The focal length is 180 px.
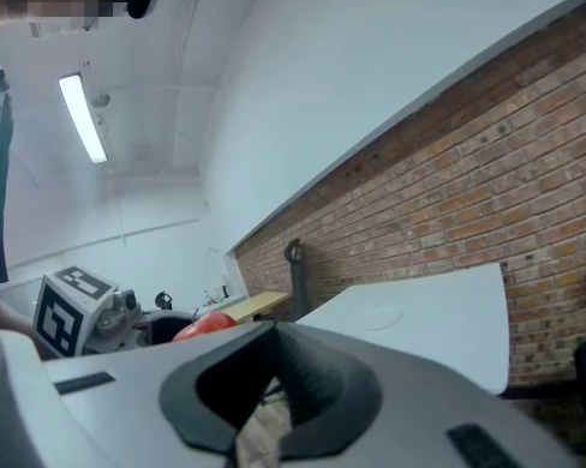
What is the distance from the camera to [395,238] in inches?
31.62

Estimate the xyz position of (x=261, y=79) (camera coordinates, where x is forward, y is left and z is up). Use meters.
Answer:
(1.058, 0.214, 1.101)

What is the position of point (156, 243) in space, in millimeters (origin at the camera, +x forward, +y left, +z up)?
(2100, 1843, -118)

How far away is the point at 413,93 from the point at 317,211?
804 millimetres

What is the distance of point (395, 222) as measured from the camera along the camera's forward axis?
78.8 centimetres

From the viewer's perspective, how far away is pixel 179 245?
2.262 metres

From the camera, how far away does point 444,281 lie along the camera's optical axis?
590 millimetres

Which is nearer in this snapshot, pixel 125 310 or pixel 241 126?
pixel 125 310

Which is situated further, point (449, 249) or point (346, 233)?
point (346, 233)

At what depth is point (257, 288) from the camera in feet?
7.242

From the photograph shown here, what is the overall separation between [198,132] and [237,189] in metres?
1.235

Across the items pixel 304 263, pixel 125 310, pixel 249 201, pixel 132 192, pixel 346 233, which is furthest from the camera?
pixel 132 192

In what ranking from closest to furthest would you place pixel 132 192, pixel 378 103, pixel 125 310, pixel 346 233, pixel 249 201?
1. pixel 125 310
2. pixel 378 103
3. pixel 346 233
4. pixel 249 201
5. pixel 132 192

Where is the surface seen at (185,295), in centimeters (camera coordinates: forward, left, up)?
(210.3, 141.2, -81.8)

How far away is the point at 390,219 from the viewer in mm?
803

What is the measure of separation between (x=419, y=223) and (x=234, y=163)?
5.144 feet

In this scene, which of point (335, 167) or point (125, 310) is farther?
point (335, 167)

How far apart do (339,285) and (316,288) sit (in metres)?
0.229

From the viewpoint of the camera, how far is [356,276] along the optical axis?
1.028 metres

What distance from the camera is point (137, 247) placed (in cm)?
194.6

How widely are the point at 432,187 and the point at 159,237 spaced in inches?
111.95

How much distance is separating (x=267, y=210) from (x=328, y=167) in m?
0.646

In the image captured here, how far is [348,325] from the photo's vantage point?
0.614 meters
